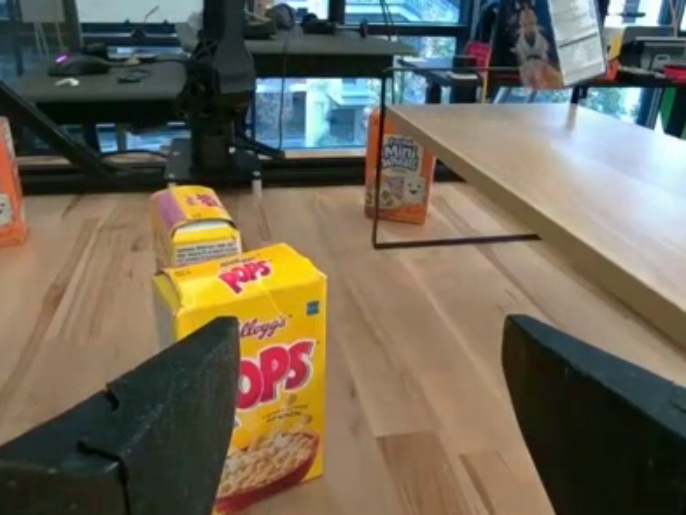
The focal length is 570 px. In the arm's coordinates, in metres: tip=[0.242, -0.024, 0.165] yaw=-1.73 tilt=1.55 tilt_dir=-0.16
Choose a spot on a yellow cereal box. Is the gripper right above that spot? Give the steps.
Yellow cereal box: at (265, 286)
Spot straight below the gripper: below the image
Gap right in the image ~ -0.036 m
Gap up in the image ~ 0.134 m
Image right, in the arm's axes = (cos(yaw), sin(yaw)) = (cos(-1.73), sin(-1.73)) = (-0.159, -0.987)
Image up, in the arm's axes = (-sin(yaw), cos(yaw)) = (0.987, -0.159)
Move = gap right * image right + gap up * image up = -0.036 * (-0.159, -0.987) + 0.134 * (0.987, -0.159) = (0.138, 0.014) m
Goal = tip + move = (0.242, -0.024) + (0.138, 0.014) = (0.380, -0.010) m
Distance to move = sqrt(0.138**2 + 0.014**2) = 0.139 m
Lined up (within 0.02 m)? 0.139 >= 0.02, so no
